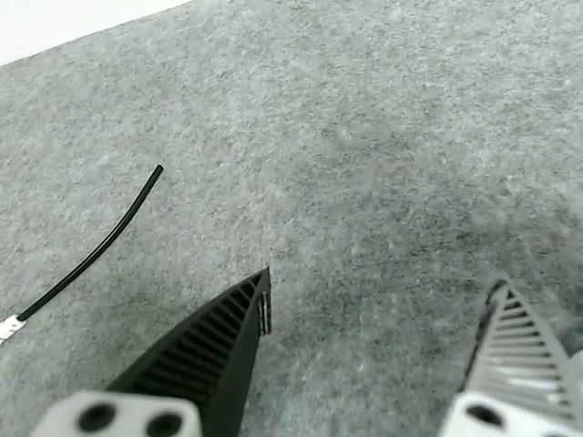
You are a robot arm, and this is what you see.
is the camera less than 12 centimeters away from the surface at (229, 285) no
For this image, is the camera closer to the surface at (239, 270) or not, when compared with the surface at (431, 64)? yes
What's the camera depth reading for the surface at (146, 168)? Close to 28.6 centimeters.
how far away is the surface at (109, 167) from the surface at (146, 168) About 3.2 centimeters apart.
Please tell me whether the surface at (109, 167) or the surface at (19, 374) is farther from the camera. It would be the surface at (109, 167).
